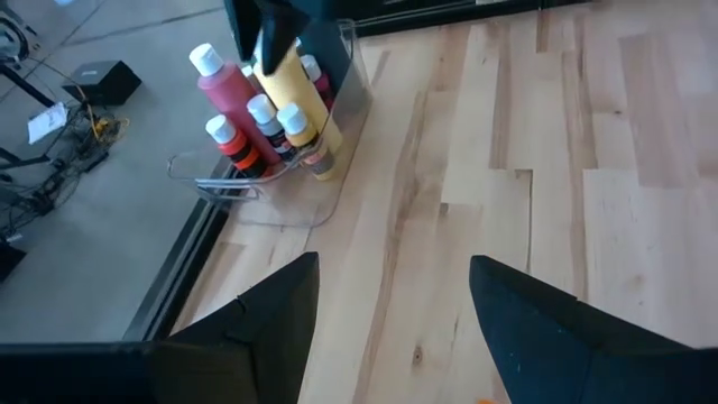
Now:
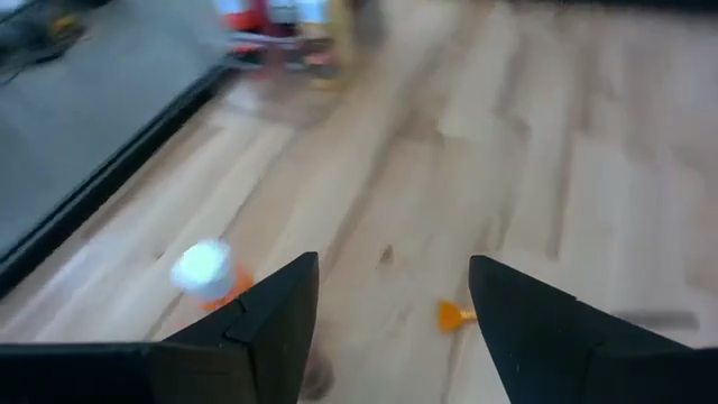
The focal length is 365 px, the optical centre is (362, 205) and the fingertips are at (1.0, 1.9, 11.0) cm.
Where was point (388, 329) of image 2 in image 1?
out of view
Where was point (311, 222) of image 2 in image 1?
[342, 333]
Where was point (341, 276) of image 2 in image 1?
[380, 387]
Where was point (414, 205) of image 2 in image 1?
[433, 293]
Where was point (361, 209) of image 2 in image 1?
[385, 307]
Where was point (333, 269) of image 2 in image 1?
[371, 380]
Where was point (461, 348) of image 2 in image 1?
out of view
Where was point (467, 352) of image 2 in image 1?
out of view
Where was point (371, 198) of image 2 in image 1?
[392, 292]
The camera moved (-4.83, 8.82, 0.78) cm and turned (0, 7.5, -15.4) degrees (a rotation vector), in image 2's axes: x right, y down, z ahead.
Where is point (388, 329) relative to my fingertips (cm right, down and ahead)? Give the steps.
Match in image 1: out of view, so can't triangulate
Depth ≈ 26.2 cm
Right of the camera = (x - centre x) × depth / focal length = (388 - 362) × 26.2 / 365 = 1.9 cm
Down from the camera = (y - centre y) × depth / focal length = (329 - 205) × 26.2 / 365 = 8.9 cm
Offset = (right, down, depth) - fingertips = (1.9, 8.9, 26.2) - (1.0, 1.9, 11.0) = (0.9, 7.0, 15.2) cm
Would closing now pinch that exact spot? no
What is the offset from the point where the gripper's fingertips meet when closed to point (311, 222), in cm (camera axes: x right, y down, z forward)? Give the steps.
Match in image 1: (342, 333)
Lens distortion: small
Without the rotation = (342, 333) rotated by (0, -7.5, 15.4) degrees = (260, 319)
Disparity in y = 319 - 222 = 97 px
Pixels from centre = 319 - 205 = 114 px
Depth = (focal length × move down - pixels from centre × move ahead) / disparity = (365 × 8.82 - 114 × 0.78) / 97 = (3219.3 - 88.92) / 97 = 3130.38 / 97 = 32.3 cm
Right of the camera = (x - centre x) × depth / focal length = (311 - 362) × 32.3 / 365 = -4.5 cm
Down from the camera = (y - centre y) × depth / focal length = (222 - 205) × 32.3 / 365 = 1.5 cm
Offset = (right, down, depth) - fingertips = (-4.5, 1.5, 32.3) - (1.0, 1.9, 11.0) = (-5.5, -0.4, 21.3) cm
Would closing now pinch that exact spot? no
